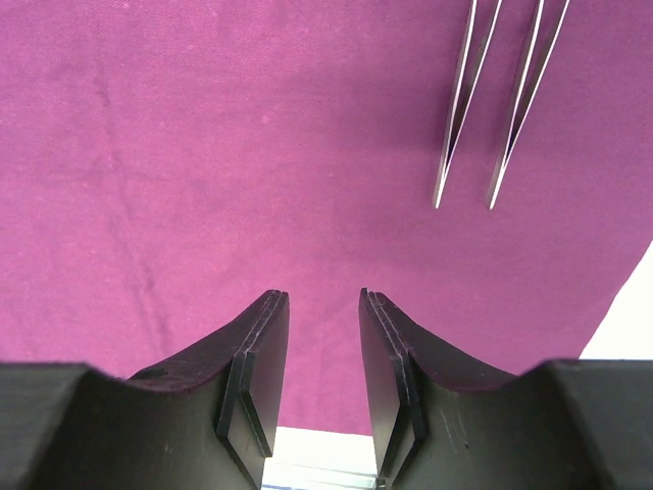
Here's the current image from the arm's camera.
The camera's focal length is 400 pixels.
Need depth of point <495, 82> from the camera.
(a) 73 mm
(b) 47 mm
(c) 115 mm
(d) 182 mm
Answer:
(d) 182 mm
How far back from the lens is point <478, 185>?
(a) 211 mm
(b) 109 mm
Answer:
(a) 211 mm
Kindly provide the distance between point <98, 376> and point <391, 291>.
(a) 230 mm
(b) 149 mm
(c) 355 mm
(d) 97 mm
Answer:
(a) 230 mm
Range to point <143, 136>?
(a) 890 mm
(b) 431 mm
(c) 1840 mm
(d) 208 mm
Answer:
(d) 208 mm
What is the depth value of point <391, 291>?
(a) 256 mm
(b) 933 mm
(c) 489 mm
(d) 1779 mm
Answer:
(a) 256 mm
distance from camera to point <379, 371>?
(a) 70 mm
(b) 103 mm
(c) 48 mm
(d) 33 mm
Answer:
(b) 103 mm
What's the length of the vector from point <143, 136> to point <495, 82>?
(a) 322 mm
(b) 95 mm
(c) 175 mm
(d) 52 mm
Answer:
(c) 175 mm
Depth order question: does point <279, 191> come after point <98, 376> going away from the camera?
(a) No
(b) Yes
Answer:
(b) Yes
